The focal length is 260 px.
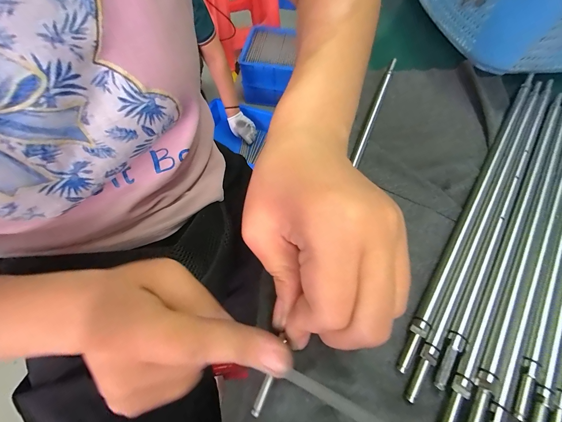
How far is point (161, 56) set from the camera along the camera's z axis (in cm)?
16.7

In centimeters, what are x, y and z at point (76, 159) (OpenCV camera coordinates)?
(-13.5, -3.4, 17.0)

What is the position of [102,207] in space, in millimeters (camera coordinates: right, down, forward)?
(-163, -4, 235)

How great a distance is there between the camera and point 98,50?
14.4 cm

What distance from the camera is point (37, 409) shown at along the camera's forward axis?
27.6 centimetres

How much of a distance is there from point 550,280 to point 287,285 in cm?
14.3

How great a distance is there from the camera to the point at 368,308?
3.74 inches

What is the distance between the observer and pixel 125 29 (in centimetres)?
14.6

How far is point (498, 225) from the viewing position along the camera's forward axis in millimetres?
156

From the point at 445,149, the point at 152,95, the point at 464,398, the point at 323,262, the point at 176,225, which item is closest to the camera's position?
the point at 323,262

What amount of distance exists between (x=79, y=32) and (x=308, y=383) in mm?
205

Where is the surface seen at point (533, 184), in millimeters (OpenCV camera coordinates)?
(166, -17, 169)

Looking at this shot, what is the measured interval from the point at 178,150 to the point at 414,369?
234 millimetres

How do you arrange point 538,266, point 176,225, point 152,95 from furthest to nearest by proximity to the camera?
point 176,225 > point 152,95 > point 538,266

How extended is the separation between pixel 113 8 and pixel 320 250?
16.7 centimetres

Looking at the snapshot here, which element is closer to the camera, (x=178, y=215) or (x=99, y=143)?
(x=99, y=143)

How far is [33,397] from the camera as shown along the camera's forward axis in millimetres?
282

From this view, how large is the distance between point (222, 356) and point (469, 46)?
329mm

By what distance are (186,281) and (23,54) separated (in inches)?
5.40

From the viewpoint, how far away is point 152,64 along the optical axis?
16.4 cm

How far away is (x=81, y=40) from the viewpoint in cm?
13.5

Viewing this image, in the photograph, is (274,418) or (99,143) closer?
(274,418)
